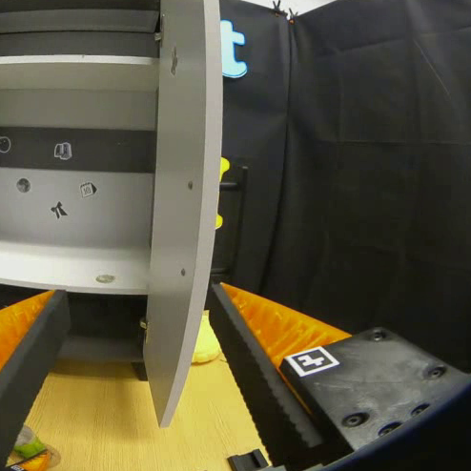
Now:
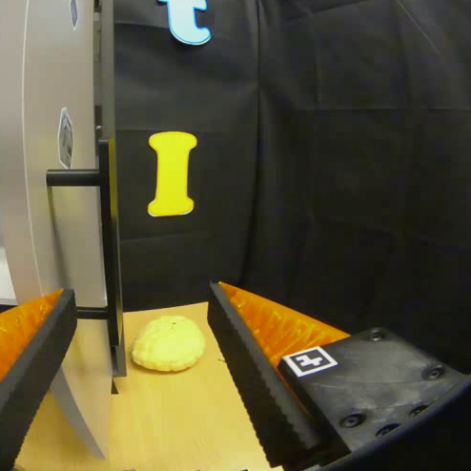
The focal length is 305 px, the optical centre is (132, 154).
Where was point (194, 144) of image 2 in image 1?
[227, 167]
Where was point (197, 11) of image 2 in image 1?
[236, 46]
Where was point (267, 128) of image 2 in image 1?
[292, 155]
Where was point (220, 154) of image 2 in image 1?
[249, 178]
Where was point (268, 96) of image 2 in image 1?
[295, 126]
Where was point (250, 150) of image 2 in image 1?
[276, 174]
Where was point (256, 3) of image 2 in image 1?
[290, 38]
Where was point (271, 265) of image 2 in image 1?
[287, 280]
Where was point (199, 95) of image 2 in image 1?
[234, 123]
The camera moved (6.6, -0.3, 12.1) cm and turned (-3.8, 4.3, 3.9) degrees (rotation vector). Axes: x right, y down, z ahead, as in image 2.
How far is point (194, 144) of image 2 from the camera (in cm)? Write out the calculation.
Same point in image 1: (227, 167)
Lens distortion: small
Without the rotation = (227, 167) rotated by (3.8, -4.3, -3.9) degrees = (202, 141)
Shift in x = 202 - 194 = 8 px, too small to triangulate
Estimated depth: about 107.3 cm
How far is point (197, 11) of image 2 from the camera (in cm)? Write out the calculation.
Same point in image 1: (236, 46)
Lens distortion: too large to triangulate
Estimated depth: about 105.1 cm
